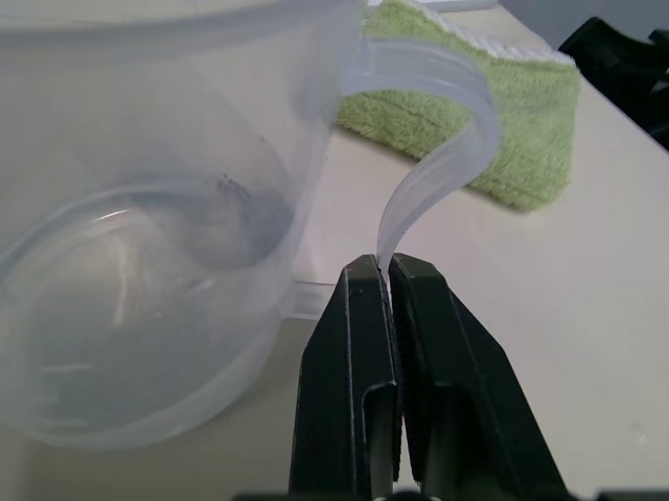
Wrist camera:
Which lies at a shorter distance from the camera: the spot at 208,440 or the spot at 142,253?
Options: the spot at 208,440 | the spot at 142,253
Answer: the spot at 208,440
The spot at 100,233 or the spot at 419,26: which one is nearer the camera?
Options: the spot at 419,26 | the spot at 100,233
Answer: the spot at 100,233
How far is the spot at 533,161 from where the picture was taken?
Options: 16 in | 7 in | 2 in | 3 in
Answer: 7 in
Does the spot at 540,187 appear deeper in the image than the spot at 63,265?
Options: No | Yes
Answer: Yes
